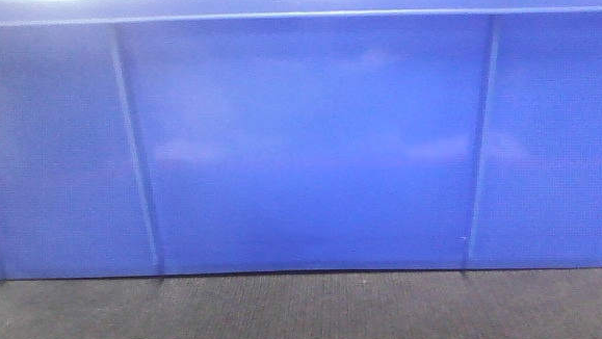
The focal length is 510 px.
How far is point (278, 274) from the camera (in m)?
0.329
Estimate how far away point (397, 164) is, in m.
0.294
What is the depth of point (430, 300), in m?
0.304
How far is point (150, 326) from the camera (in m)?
0.288
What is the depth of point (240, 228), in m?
0.313
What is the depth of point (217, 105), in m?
0.279
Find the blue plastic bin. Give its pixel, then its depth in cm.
(213, 122), 28.3 cm
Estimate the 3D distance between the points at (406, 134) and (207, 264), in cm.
15.1
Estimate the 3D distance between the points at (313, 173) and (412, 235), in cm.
7.4
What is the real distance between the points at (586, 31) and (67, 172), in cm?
30.1
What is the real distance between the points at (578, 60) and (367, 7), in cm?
12.0
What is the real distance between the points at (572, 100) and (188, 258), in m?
0.247
